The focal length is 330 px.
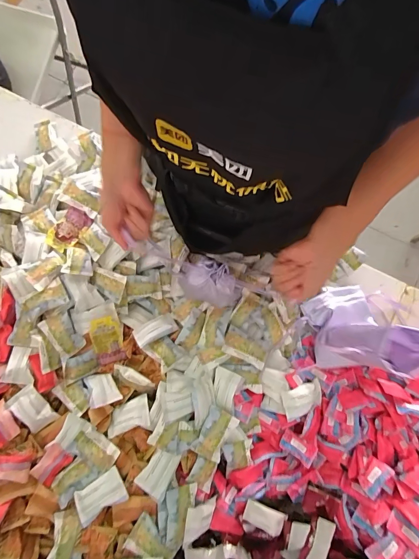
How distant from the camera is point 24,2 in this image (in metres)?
1.743

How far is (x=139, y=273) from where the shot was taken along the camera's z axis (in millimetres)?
629

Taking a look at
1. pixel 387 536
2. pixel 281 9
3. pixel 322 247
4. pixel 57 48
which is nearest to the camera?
pixel 281 9

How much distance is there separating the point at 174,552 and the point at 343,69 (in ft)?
2.053

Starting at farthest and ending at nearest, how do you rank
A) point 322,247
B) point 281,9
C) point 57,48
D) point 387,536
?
1. point 57,48
2. point 387,536
3. point 322,247
4. point 281,9

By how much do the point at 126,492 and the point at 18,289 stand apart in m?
0.373

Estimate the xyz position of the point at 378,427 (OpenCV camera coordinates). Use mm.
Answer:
(287, 252, 568)

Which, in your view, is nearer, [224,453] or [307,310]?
[224,453]

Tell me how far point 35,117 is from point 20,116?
1.68 inches

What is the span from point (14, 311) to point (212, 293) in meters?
0.345

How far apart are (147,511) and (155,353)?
236 mm

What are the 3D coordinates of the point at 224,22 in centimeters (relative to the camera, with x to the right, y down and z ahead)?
(0.8, -14.4, 18.7)

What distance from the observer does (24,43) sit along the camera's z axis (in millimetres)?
1096

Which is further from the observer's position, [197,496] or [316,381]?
[316,381]

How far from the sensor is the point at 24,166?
0.689 metres

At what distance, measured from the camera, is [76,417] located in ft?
1.777

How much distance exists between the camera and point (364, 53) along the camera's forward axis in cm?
17.6

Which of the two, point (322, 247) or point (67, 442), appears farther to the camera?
point (67, 442)

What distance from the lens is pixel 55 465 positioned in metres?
0.523

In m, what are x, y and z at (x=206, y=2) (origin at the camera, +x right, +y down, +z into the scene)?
(-0.001, -0.150, 0.182)

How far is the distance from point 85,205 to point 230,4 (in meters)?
0.508

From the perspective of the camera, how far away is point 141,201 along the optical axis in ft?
1.562

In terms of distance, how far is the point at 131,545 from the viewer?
0.487 meters
